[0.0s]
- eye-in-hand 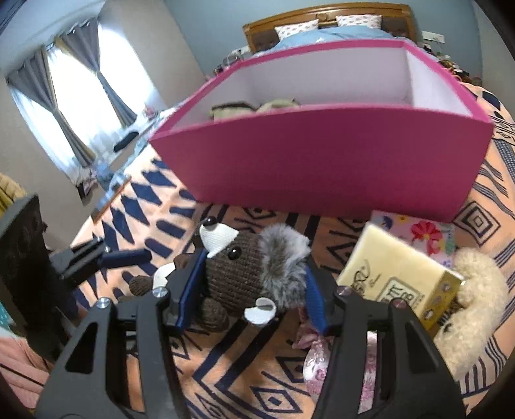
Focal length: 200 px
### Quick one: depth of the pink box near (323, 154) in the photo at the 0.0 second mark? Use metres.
0.118 metres

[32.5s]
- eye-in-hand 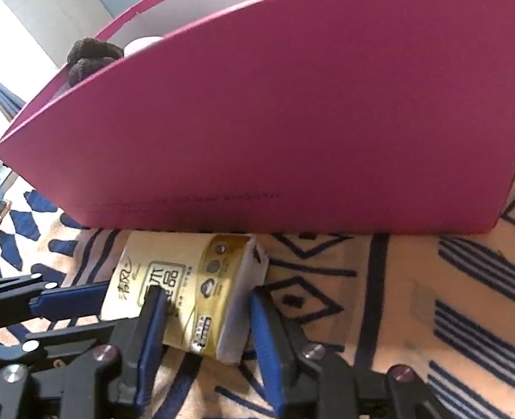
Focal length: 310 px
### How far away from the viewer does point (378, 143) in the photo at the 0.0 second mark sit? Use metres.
0.094 metres

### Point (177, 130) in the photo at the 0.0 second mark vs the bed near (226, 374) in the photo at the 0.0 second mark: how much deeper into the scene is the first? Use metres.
0.036 metres

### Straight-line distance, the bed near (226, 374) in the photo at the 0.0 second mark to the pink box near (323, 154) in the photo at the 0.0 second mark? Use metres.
0.176 metres

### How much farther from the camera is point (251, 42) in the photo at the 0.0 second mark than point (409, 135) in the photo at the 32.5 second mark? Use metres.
1.573 metres

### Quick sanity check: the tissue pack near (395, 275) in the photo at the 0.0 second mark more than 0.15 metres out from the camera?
nope

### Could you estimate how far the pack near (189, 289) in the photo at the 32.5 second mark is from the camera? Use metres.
0.117 metres

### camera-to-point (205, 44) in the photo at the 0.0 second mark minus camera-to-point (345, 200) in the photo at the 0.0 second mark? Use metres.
1.736 metres

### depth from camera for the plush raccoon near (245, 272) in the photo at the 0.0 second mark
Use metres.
0.101 metres

